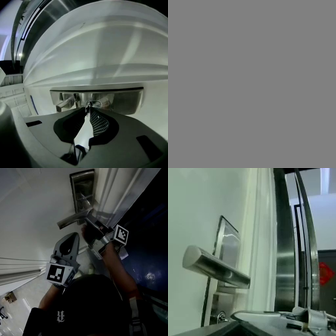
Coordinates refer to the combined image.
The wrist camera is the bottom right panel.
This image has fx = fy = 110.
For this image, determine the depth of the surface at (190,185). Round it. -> 16 cm
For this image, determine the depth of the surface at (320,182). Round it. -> 311 cm
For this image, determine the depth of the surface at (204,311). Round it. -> 16 cm
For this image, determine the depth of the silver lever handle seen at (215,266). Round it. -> 10 cm
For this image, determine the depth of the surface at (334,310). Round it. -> 278 cm
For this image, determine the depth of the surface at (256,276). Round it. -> 28 cm
